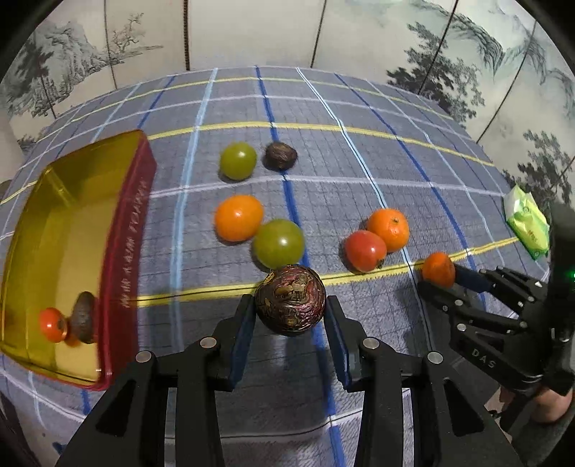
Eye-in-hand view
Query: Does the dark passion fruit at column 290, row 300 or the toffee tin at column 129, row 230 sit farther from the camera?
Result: The toffee tin is farther.
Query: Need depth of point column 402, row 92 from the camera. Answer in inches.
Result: It's roughly 19.7in from the lens.
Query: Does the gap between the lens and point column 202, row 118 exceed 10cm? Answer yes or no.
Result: yes
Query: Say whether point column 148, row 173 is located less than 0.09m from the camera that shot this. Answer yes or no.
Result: no
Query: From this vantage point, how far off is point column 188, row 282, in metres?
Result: Around 0.154m.
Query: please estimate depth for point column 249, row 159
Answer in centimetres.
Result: Around 19.2cm.
